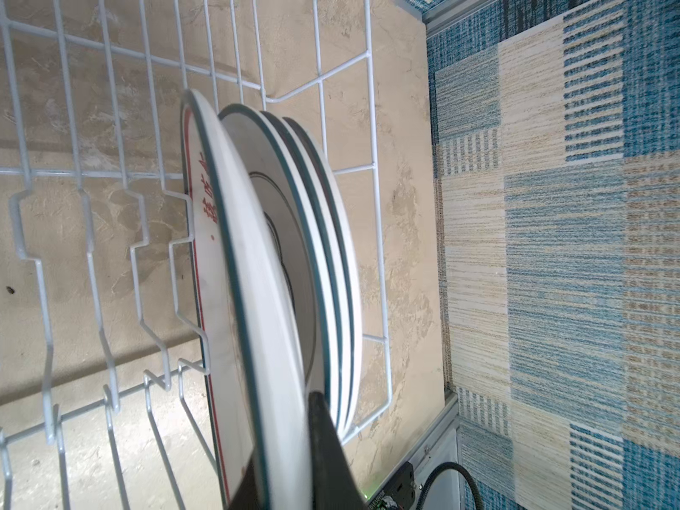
Prompt: What distance is the spot at [64, 304] from the camera at?
(A) 251 millimetres
(B) 175 millimetres
Response: B

Prompt: Which is more close to camera, the spot at [199, 410] or the spot at [417, 216]?
(A) the spot at [199, 410]
(B) the spot at [417, 216]
Response: A

Prompt: Which is at a greater distance from the camera, the spot at [619, 213] or the spot at [279, 467]?
(A) the spot at [279, 467]
(B) the spot at [619, 213]
Response: B

Prompt: Who's farther from the camera here, the spot at [384, 217] or the spot at [226, 56]?
(A) the spot at [384, 217]
(B) the spot at [226, 56]
Response: A

